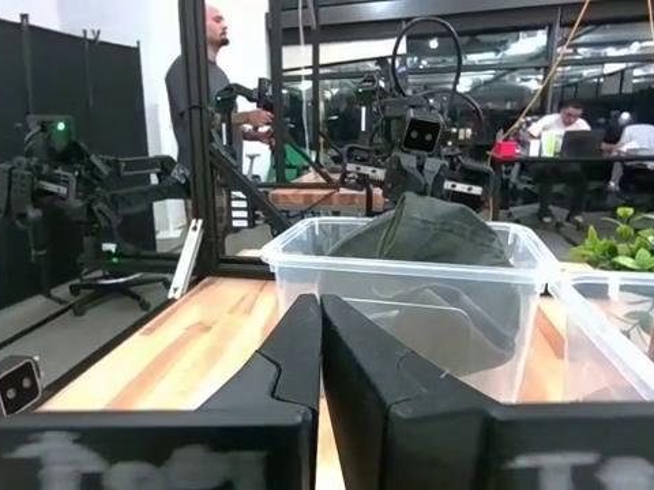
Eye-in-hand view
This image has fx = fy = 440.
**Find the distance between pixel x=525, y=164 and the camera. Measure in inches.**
171.2 in

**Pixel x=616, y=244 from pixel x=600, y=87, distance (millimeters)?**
4617 mm

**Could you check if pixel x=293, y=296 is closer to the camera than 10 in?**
nope

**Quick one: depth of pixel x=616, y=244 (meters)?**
0.530 m

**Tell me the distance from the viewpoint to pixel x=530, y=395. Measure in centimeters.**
44.5 cm

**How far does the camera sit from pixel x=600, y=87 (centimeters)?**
432.8 cm

